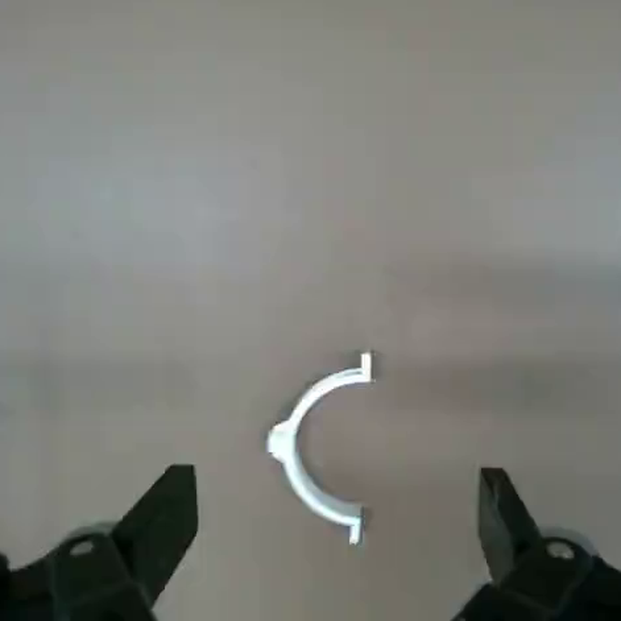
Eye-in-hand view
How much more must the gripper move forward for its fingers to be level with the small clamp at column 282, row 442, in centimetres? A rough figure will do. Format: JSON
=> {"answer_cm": 23}
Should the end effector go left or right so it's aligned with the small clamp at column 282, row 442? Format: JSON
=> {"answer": "left"}
